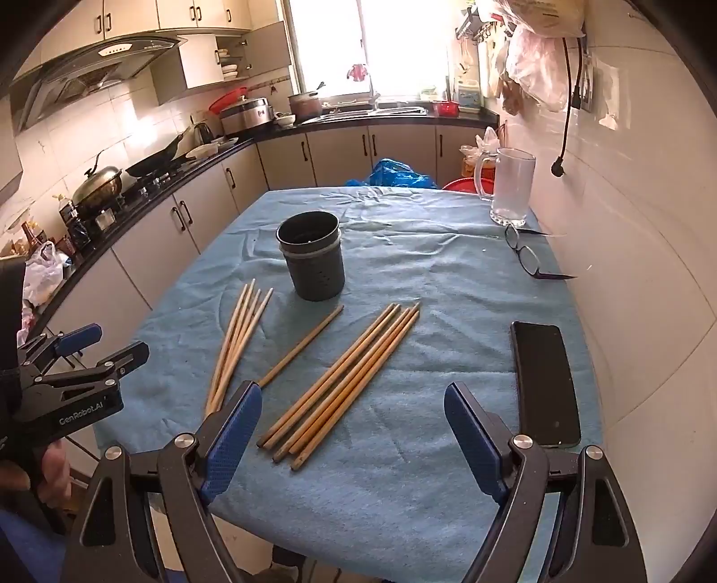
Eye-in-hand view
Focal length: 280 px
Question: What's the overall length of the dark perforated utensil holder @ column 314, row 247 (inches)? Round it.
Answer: 5in

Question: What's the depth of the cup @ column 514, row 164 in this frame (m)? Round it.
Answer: 0.39m

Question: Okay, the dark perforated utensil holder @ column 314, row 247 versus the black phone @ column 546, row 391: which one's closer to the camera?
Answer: the black phone

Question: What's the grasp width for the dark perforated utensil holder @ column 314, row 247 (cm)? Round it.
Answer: 7cm

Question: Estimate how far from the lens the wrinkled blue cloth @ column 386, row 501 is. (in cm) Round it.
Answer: 20cm

